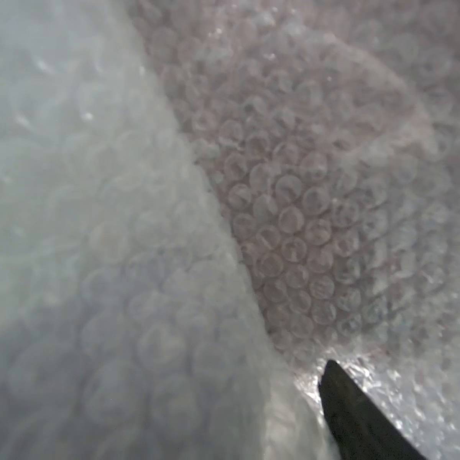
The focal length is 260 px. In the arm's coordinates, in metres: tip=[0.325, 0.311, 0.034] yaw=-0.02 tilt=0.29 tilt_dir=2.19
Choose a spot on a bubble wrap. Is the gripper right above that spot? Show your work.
Bubble wrap: at (391, 139)
Going straight down, the gripper lands at: (242, 338)
Offset right in the picture ≈ 0.048 m
Offset up in the picture ≈ 0.078 m
Picture right, in the arm's axes = (cos(yaw), sin(yaw)) = (cos(-0.02), sin(-0.02)) = (1.000, -0.020)
Picture up, in the arm's axes = (-sin(yaw), cos(yaw)) = (0.020, 1.000)
Move = offset right × picture right + offset up × picture up = 0.048 × (1.000, -0.020) + 0.078 × (0.020, 1.000) = (0.050, 0.077) m
New position = tip + move = (0.325, 0.311) + (0.050, 0.077) = (0.375, 0.388) m
Distance to move = √(0.050² + 0.077²) = 0.092 m
Lined up (within 0.02 m)? 0.092 ≥ 0.02, so no
